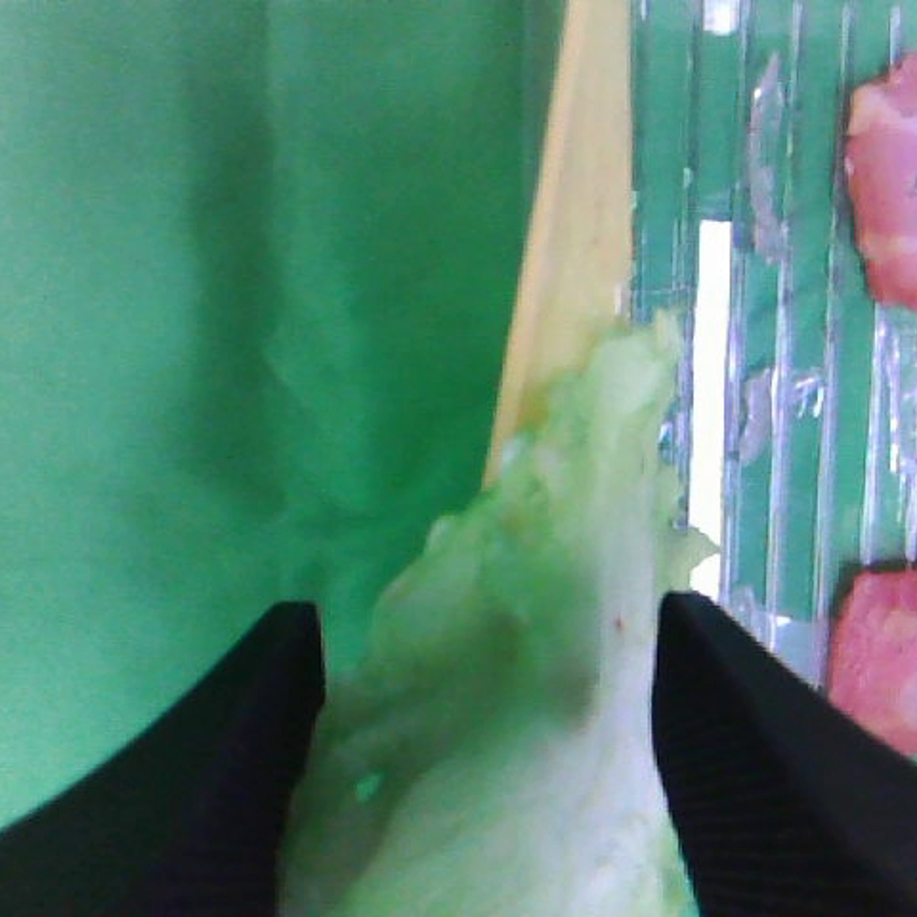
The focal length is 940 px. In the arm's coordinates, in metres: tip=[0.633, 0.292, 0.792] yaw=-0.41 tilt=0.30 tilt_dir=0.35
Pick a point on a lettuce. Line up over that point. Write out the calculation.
Lettuce: at (480, 782)
Where the gripper would land: (482, 664)
Gap right in the image ≈ -0.004 m
Gap up in the image ≈ -0.009 m
Image right, in the arm's axes = (cos(yaw), sin(yaw)) = (cos(-0.41), sin(-0.41)) = (0.917, -0.399)
Image up, in the arm's axes = (-sin(yaw), cos(yaw)) = (0.399, 0.917)
Move = gap right × image right + gap up × image up = -0.004 × (0.917, -0.399) + (-0.009) × (0.399, 0.917) = (-0.007, -0.007) m
Goal = tip + move = (0.633, 0.292) + (-0.007, -0.007) = (0.626, 0.285) m
Distance to move = √((-0.007)² + (-0.007)²) = 0.010 m
Already lined up (within 0.02 m)? 0.010 < 0.02, so yes
